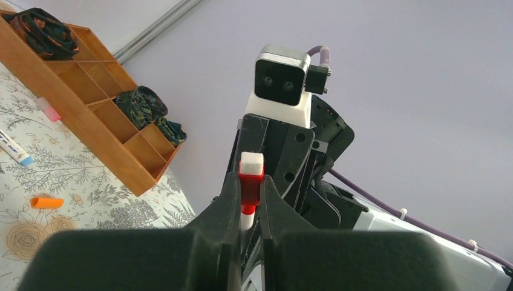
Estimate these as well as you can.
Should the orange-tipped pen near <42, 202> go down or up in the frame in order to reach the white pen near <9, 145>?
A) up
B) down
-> A
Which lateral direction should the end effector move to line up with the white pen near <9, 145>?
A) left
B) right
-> A
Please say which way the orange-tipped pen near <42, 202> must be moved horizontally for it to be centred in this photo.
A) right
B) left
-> A
